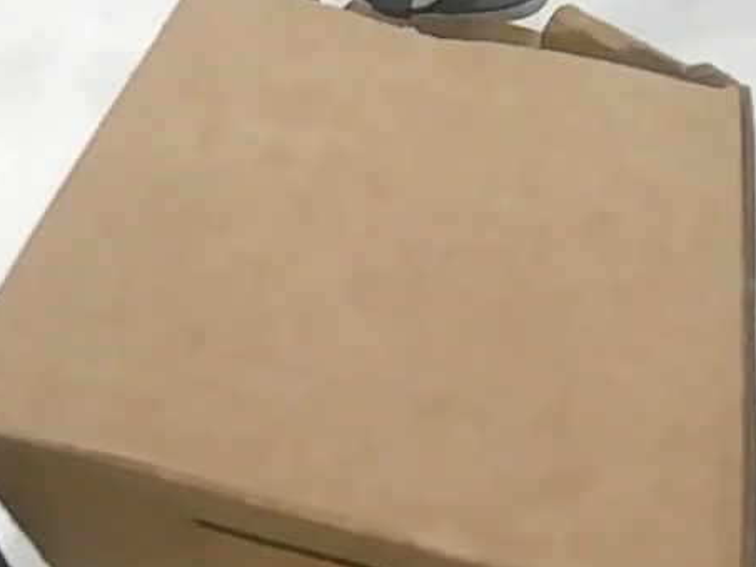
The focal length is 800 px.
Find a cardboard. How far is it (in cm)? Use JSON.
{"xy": [366, 361], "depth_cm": 7.9}
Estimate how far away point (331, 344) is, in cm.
8.0
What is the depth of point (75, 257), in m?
0.086
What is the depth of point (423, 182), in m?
0.095
